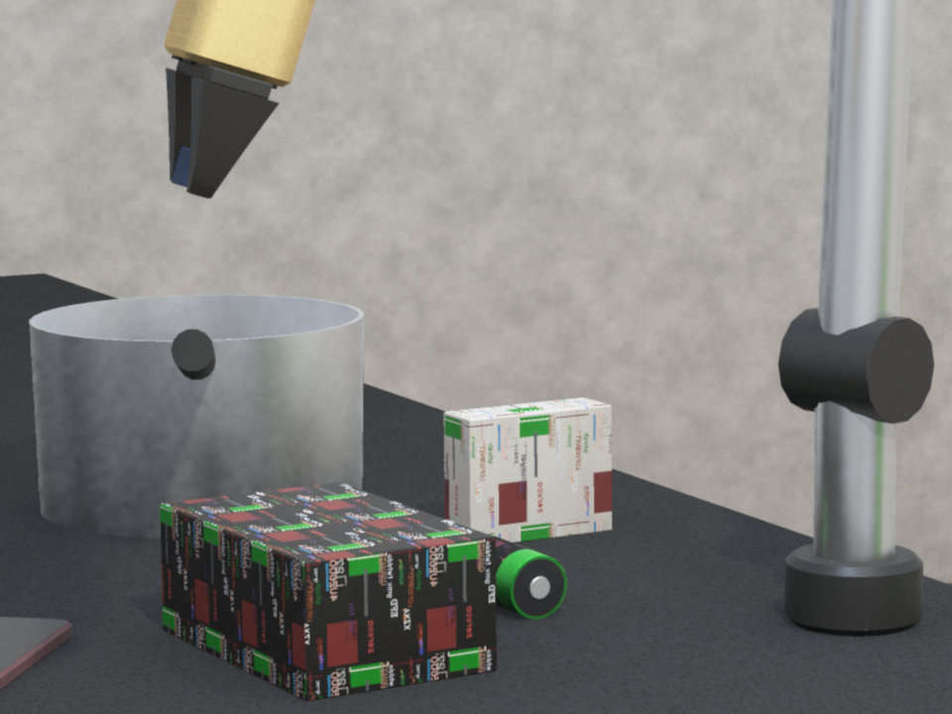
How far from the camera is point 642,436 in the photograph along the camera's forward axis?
5.101 m

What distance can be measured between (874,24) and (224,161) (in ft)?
1.399

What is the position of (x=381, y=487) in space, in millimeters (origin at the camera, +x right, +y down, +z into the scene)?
(-59, 81, 1861)

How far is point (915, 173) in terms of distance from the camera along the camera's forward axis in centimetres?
514.4

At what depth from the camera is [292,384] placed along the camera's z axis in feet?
5.653

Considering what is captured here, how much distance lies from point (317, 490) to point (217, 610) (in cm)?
10.4

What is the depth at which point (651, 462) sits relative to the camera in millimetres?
5111

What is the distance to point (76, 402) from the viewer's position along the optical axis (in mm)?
1727

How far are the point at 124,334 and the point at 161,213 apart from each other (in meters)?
2.998

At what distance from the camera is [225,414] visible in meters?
1.708

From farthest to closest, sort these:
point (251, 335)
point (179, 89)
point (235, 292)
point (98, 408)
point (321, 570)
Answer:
1. point (235, 292)
2. point (251, 335)
3. point (98, 408)
4. point (321, 570)
5. point (179, 89)

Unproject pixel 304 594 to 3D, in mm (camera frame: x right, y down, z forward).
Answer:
(-78, 108, 1361)

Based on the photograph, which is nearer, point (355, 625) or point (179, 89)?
point (179, 89)

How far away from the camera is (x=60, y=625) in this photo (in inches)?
58.40

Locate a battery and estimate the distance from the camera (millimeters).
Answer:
(528, 580), 1514 millimeters

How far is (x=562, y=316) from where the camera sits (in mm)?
5036

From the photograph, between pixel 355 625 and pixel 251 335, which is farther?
pixel 251 335

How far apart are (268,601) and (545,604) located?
0.601 ft
